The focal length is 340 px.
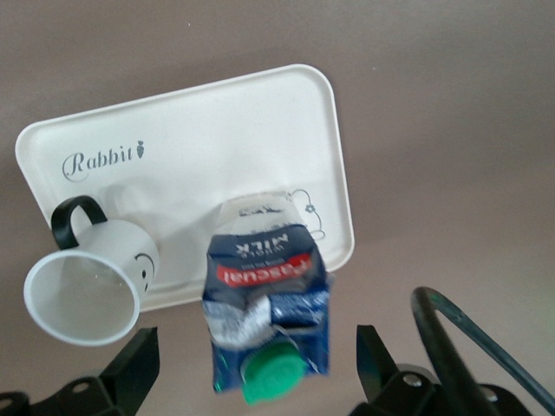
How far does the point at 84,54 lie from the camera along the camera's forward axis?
0.30 meters

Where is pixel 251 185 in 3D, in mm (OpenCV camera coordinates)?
(-28, -25, 347)

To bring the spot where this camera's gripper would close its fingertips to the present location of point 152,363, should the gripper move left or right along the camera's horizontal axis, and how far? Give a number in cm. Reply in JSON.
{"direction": "left", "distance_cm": 4.4}

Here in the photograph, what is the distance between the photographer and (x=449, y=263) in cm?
40.3

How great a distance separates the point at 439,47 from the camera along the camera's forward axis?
31.6 cm

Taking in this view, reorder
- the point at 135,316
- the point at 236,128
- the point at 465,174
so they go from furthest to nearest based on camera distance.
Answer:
the point at 465,174 → the point at 236,128 → the point at 135,316

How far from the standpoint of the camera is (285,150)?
13.24 inches

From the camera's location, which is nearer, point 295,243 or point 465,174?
point 295,243

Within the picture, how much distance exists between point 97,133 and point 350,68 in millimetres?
251

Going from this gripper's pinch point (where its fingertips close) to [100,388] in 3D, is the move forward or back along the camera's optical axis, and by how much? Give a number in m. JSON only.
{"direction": "back", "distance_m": 0.062}

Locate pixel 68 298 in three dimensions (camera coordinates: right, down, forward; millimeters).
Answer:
(-204, 86, 322)

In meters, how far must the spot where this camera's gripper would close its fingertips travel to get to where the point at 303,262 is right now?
0.05

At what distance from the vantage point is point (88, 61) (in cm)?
30.2

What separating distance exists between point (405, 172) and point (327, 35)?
0.526 ft

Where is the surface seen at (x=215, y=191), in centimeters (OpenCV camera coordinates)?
(-6.6, -1.8, 34.7)

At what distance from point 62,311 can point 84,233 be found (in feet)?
0.25

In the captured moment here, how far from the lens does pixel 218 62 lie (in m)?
0.31

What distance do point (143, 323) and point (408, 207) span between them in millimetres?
341

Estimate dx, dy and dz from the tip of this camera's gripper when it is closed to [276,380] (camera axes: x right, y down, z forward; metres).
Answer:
(0.009, 0.026, 0.003)

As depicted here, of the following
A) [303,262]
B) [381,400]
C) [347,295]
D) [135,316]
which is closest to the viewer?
[381,400]

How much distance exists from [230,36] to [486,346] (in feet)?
1.11

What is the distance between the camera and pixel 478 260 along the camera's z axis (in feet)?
1.33

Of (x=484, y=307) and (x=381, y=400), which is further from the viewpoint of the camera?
(x=484, y=307)

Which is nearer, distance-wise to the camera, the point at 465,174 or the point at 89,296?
the point at 89,296

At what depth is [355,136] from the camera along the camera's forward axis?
1.121ft

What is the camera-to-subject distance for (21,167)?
0.33 metres

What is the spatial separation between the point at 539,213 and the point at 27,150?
1.821 ft
